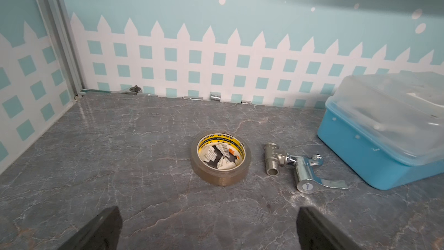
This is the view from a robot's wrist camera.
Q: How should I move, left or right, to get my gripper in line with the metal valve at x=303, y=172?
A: Right.
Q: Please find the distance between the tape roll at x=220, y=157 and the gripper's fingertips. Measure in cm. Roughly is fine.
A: Roughly 21 centimeters.
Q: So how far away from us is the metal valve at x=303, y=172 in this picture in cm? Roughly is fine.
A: Roughly 28 centimeters.
